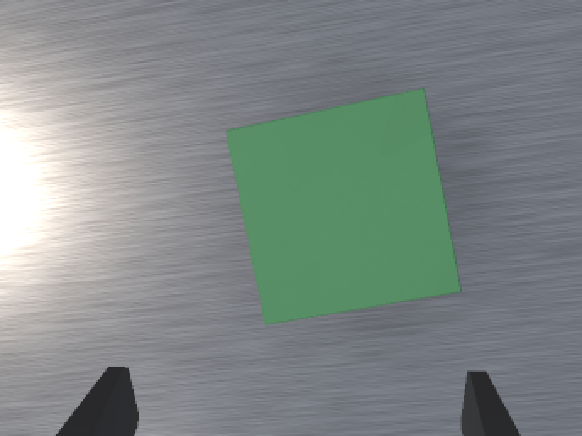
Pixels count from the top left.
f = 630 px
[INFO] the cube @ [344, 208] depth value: 18 centimeters
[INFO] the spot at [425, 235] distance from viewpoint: 17 centimeters
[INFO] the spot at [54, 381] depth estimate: 26 centimeters
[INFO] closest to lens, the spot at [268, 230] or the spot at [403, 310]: The spot at [268, 230]
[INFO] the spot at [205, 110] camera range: 24 centimeters
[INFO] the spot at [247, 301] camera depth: 24 centimeters
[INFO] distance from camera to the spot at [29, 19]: 25 centimeters
